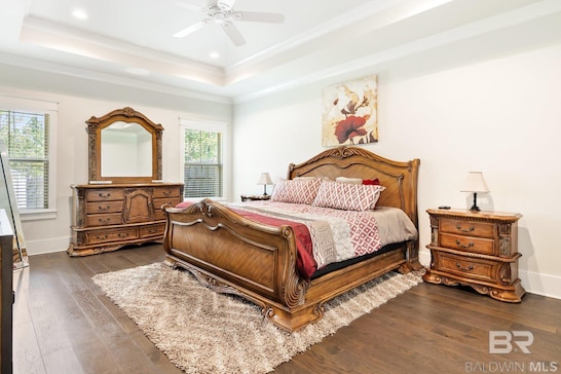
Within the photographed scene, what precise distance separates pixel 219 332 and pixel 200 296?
2.27 feet

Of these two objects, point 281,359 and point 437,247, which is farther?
point 437,247

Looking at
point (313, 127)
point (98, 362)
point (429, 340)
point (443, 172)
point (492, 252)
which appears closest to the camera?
point (98, 362)

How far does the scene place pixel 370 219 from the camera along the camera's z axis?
128 inches

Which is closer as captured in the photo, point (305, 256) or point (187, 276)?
point (305, 256)

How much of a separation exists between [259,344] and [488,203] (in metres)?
2.85

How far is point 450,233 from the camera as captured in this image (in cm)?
330

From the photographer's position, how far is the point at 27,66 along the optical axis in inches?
164

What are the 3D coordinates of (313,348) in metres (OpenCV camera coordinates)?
(0.21, 1.06, 2.12)

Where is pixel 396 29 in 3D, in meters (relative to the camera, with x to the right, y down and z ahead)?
(1.27, -1.74, 3.53)

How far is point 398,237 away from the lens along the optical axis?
3563 mm

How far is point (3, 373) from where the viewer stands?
1250 millimetres

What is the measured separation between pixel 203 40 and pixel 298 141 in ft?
7.02

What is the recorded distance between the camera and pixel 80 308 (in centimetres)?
259

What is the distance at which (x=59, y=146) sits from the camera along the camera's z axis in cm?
447

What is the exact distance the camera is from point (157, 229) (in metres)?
5.01

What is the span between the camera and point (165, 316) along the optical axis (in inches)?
97.1

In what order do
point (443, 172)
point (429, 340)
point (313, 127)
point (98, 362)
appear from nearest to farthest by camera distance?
point (98, 362) → point (429, 340) → point (443, 172) → point (313, 127)

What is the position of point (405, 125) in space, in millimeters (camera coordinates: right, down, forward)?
(1583, -785, 4126)

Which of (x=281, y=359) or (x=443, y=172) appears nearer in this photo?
(x=281, y=359)

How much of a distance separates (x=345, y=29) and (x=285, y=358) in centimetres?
356

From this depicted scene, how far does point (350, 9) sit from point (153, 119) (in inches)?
144

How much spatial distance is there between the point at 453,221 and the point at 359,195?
0.95m
